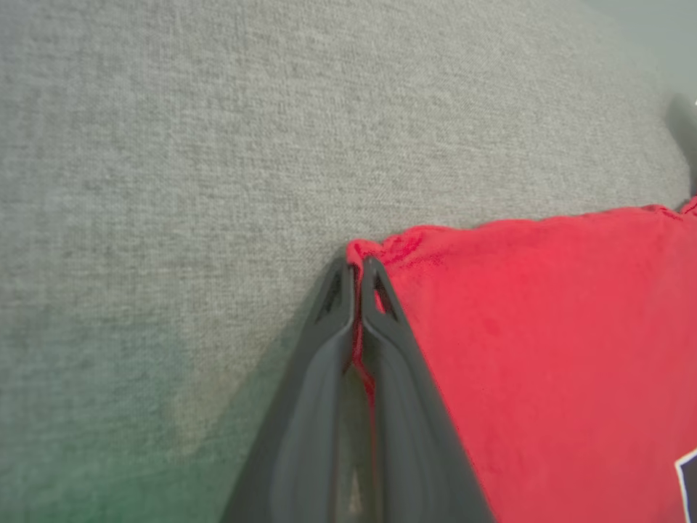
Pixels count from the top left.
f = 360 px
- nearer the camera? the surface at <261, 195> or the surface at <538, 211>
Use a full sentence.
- In the depth comparison of the surface at <261, 195> and the surface at <538, 211>, the closer one is the surface at <261, 195>.
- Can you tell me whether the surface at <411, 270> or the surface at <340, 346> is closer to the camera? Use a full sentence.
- In the comparison between the surface at <411, 270> and the surface at <340, 346>, the closer to the camera is the surface at <340, 346>.
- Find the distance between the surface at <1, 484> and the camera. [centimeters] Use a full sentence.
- The surface at <1, 484> is at a depth of 6.2 cm.
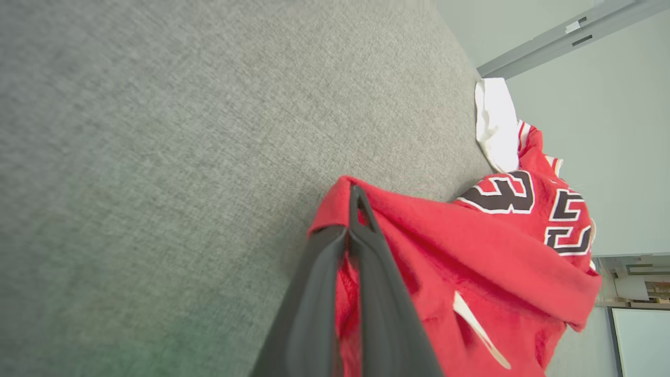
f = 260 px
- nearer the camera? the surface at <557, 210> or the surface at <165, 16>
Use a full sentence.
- In the depth comparison of the surface at <557, 210> and the surface at <165, 16>, the closer one is the surface at <165, 16>.
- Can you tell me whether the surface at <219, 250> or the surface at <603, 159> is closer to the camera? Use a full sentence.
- In the comparison between the surface at <219, 250> and the surface at <603, 159>, the closer to the camera is the surface at <219, 250>.
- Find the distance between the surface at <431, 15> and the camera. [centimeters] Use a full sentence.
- The surface at <431, 15> is at a depth of 26.2 cm.
